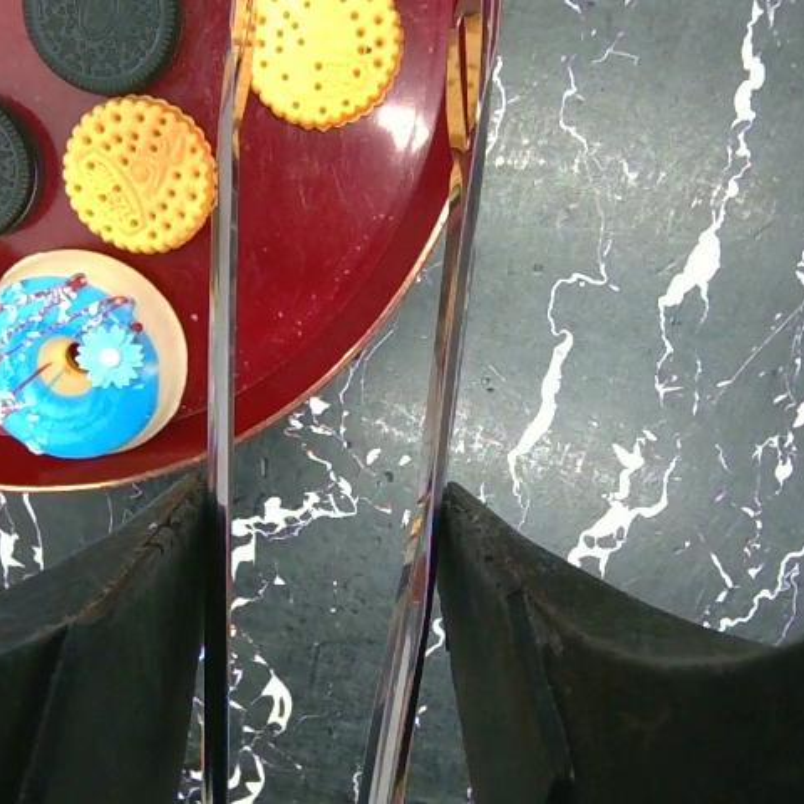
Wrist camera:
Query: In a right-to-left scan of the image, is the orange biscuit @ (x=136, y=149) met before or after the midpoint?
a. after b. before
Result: a
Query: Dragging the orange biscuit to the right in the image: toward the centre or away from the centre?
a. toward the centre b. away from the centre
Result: a
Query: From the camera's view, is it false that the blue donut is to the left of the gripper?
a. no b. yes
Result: a
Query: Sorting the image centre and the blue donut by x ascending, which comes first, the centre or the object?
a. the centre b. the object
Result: b
